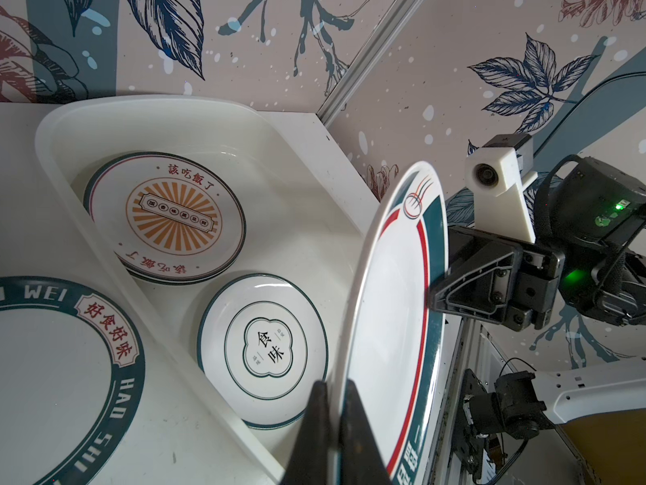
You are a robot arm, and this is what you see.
The scene depth at the held plate @ column 391, row 314 is 6.4 inches.
The scene depth at pixel column 194, row 117 is 15.8 inches.
The scene depth at pixel column 342, row 126 is 33.6 inches.
The scene depth at pixel column 11, row 127 is 12.5 inches.
The scene depth at pixel column 132, row 185 is 13.7 inches.
The scene depth at pixel column 204, row 277 is 13.4 inches.
